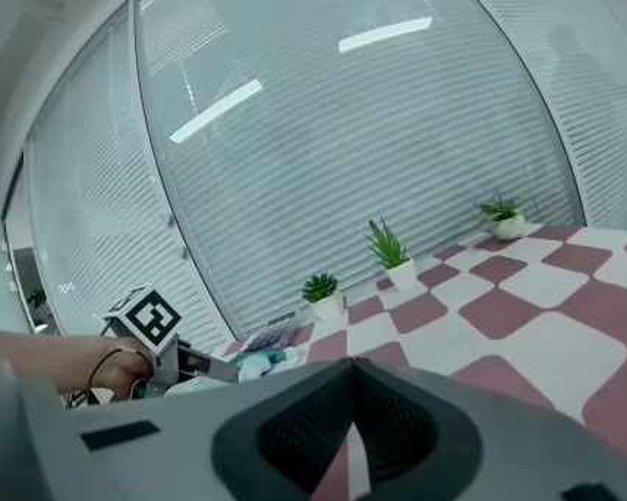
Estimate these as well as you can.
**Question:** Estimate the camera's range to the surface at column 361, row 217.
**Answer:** Its depth is about 49.8 cm.

